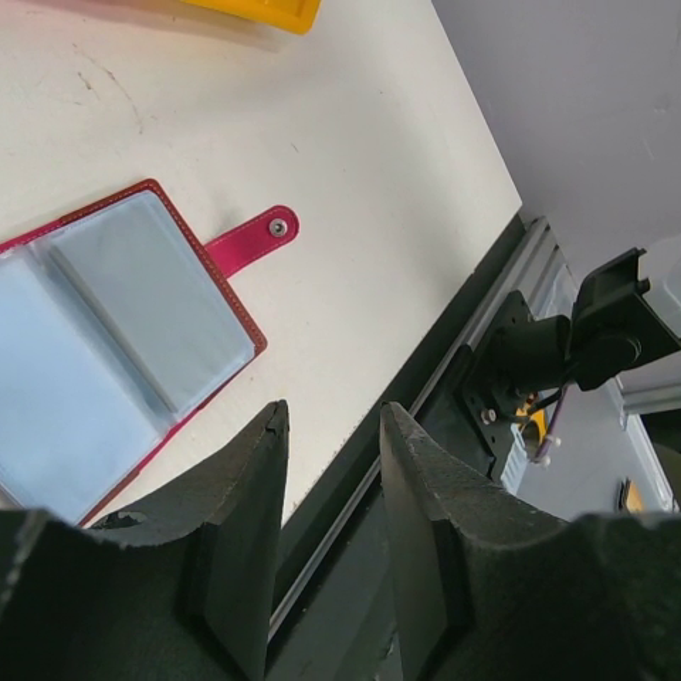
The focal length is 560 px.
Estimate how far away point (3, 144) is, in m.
0.225
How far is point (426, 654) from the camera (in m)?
0.070
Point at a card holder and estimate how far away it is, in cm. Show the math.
Position in the image: (61, 353)
Edge pixels: (1, 247), (144, 462)
Apparent size = sqrt((144 - 1)^2 + (462 - 247)^2) = 258 px
Real size: about 9.8 cm
Depth = focal length * real size / apparent size = 560 * 9.8 / 258 = 21.3 cm
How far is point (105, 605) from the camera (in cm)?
4.1
